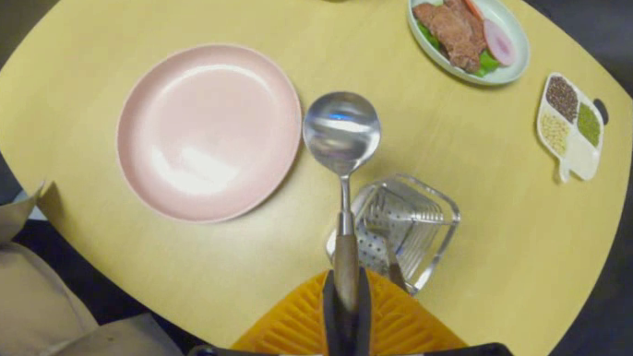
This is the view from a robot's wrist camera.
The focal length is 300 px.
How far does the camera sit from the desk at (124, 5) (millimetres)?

About 332 mm

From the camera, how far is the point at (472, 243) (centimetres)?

About 32.1 cm

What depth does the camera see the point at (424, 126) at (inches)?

About 13.2 in

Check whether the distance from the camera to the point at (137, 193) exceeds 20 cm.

Yep

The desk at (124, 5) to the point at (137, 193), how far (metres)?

About 0.357 m

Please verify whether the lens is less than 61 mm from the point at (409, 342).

Nope

